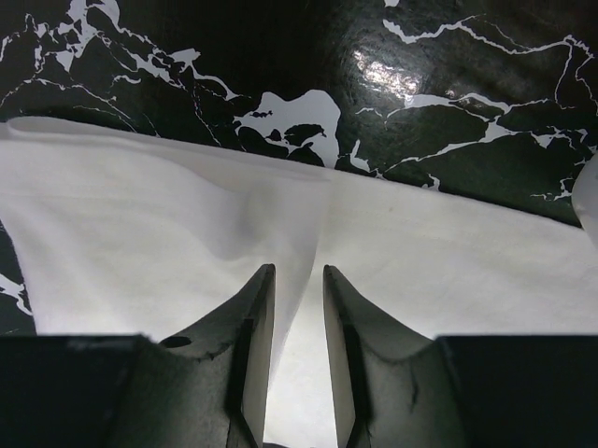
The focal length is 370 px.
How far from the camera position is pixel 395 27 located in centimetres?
12.2

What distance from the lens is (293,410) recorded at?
0.224 meters

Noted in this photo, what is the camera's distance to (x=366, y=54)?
0.416 ft

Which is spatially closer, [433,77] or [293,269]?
[433,77]

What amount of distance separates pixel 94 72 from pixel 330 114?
8.7 cm

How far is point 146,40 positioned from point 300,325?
14.2cm

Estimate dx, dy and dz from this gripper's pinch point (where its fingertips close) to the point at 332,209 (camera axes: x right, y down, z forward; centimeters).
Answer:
(1.4, -2.7, 0.4)

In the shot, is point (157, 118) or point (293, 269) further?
point (293, 269)

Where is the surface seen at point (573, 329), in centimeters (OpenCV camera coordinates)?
(14.1, 5.3, 18.8)

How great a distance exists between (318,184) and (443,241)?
63 mm

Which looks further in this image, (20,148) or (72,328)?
(72,328)

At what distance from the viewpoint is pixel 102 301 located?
176mm

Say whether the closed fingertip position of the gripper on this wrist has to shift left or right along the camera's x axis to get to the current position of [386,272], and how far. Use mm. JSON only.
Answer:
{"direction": "right", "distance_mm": 41}

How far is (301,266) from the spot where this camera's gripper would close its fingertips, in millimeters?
19

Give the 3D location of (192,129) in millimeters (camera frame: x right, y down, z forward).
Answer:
(-43, -38, 140)

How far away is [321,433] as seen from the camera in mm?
235

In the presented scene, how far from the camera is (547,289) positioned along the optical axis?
176 millimetres

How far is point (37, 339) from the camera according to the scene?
3.5 cm

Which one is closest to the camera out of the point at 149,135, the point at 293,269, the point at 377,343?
the point at 377,343

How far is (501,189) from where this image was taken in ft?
0.495

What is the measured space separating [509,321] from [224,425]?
171 mm

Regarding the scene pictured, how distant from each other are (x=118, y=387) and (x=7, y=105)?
15.4cm

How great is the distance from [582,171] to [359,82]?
91 mm

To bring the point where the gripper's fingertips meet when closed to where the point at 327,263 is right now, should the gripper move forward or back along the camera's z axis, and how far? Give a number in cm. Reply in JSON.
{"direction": "forward", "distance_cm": 2.0}

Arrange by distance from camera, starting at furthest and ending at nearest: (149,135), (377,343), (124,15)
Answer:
(149,135), (124,15), (377,343)

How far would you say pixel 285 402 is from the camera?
0.724 ft

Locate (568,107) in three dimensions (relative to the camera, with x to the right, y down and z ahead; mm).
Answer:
(99, -45, 134)
